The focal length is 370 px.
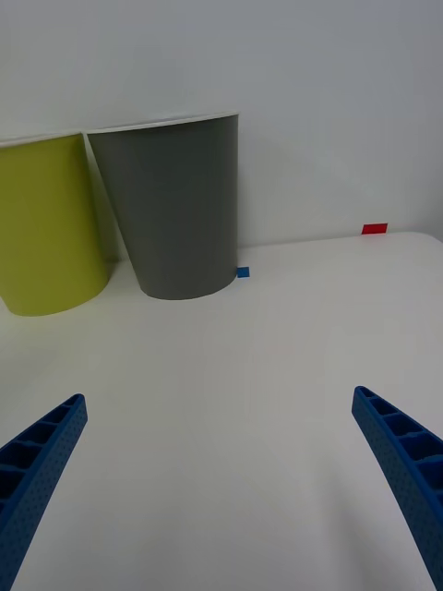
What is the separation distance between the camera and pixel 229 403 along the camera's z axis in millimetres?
341

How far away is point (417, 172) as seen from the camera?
0.569 m

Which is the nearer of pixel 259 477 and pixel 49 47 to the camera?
pixel 259 477

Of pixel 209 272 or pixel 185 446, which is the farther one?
pixel 209 272

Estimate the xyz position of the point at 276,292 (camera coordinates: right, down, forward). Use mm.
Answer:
(82, -8, 509)

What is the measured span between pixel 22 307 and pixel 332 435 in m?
0.485

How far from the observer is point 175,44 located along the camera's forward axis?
522 mm

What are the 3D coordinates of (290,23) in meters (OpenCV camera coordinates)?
(0.099, -0.375, 0.489)

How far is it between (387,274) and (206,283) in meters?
0.252

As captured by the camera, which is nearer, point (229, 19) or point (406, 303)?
point (406, 303)

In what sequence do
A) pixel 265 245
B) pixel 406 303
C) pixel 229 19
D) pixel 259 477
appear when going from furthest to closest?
pixel 265 245 > pixel 229 19 > pixel 406 303 > pixel 259 477

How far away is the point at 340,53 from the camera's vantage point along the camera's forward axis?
1.644 feet

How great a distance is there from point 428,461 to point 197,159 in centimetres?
39.5

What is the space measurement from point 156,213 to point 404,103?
0.399m

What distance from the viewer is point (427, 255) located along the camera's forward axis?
1.741 ft

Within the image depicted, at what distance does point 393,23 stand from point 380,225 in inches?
11.17

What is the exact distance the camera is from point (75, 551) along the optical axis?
247 mm

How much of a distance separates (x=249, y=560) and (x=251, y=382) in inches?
6.29

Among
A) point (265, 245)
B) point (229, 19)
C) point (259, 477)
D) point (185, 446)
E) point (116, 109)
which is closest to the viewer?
point (259, 477)

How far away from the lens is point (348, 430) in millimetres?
288

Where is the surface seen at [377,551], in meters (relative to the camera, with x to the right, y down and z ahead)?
(0.095, 0.151, 0.213)

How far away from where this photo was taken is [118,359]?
16.93 inches

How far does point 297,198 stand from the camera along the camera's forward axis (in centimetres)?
61.4
